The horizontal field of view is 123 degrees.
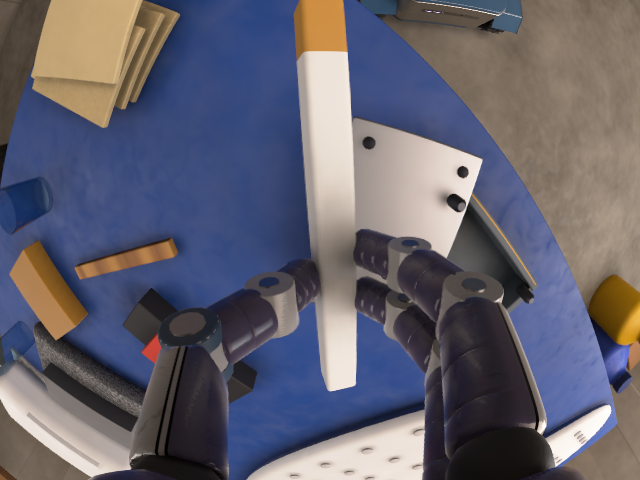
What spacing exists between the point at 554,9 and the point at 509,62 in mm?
413

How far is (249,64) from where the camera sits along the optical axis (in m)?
0.23

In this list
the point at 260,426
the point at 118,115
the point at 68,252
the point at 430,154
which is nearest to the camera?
the point at 430,154

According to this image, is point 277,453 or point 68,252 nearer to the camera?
point 68,252

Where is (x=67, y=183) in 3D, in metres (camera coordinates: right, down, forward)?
(-0.316, -0.071, 0.273)

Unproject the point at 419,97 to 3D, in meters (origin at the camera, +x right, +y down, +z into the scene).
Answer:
(0.090, -0.128, 0.236)

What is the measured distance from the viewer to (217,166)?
0.875 ft

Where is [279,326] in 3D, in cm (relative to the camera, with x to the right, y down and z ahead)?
(-1.4, 3.1, 10.2)

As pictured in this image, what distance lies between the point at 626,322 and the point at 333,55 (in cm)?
187.1

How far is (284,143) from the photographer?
257mm

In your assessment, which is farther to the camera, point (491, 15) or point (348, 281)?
point (491, 15)

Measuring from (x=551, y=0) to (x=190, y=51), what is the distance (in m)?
1.43

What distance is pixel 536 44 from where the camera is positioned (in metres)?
0.77

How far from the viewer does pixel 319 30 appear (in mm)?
85

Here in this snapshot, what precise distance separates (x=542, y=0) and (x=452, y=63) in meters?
0.59

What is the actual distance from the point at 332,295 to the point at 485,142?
0.764 ft

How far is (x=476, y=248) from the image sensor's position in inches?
11.25

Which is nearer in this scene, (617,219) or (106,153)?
(106,153)

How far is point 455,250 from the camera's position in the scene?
28.7cm

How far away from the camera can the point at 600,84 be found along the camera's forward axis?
0.78 m

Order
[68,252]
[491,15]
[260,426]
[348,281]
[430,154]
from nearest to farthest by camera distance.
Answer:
1. [348,281]
2. [430,154]
3. [68,252]
4. [260,426]
5. [491,15]

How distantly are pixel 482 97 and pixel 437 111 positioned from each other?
89.7cm

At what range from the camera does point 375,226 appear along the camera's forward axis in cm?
23.6
